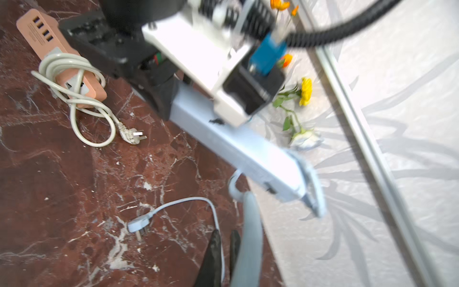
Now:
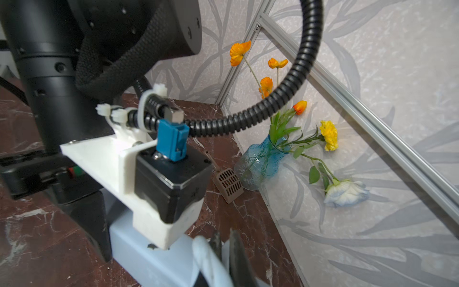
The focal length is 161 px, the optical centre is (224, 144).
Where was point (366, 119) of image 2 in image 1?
[338, 83]
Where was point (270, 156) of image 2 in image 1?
hidden
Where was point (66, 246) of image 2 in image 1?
[32, 168]
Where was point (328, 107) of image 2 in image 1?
[310, 65]
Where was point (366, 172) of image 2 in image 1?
[322, 126]
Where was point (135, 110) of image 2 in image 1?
moved
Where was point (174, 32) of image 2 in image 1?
moved
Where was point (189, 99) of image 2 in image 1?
hidden
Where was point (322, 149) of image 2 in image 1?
[295, 103]
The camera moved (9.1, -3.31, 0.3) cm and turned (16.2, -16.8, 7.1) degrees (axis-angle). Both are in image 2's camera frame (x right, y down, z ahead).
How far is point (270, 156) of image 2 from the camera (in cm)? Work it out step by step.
Same point in image 1: hidden, so can't triangulate
Estimated depth ≈ 50.5 cm
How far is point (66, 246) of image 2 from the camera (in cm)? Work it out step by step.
Same point in image 1: (32, 168)
Lens distortion: small, but non-square pixels can throw off triangulation
Estimated depth ≈ 31.3 cm
